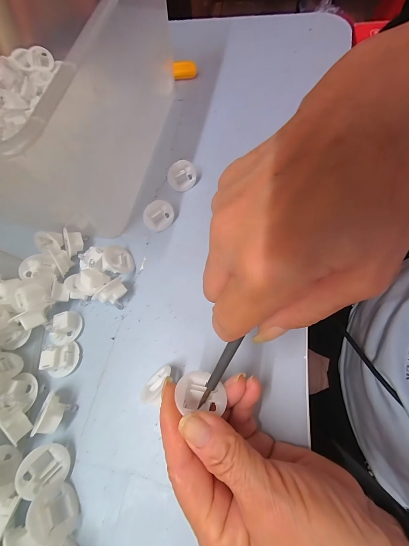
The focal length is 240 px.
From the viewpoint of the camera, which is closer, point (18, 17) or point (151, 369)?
point (151, 369)

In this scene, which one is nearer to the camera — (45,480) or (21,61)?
(45,480)

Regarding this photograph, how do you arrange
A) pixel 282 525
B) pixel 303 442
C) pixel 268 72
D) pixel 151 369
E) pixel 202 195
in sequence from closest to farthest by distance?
pixel 282 525 → pixel 303 442 → pixel 151 369 → pixel 202 195 → pixel 268 72

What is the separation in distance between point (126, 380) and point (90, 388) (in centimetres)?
3.4

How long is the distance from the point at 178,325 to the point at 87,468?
127mm

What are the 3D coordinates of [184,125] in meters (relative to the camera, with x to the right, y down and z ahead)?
(-0.026, -0.197, 0.326)

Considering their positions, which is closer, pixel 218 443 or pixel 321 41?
pixel 218 443

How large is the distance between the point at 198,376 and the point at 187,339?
0.06 meters

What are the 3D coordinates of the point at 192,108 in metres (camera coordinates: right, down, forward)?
(-0.016, -0.224, 0.332)

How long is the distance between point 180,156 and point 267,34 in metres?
0.24

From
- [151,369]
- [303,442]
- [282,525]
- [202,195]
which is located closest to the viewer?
[282,525]

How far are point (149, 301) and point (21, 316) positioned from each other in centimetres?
10.7

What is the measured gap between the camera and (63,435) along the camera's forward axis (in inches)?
7.85

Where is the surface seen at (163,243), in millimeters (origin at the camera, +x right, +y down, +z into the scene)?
(-44, -31, 260)

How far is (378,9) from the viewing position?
812 millimetres

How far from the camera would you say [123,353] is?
0.22m

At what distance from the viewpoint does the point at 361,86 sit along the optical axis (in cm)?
8.4

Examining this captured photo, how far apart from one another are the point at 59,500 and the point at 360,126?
0.28 metres

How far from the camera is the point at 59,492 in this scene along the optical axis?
179 millimetres

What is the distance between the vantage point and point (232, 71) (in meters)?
0.34

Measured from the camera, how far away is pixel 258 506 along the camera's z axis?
11.4 centimetres

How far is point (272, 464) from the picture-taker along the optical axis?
0.417ft

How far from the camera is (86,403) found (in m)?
0.21
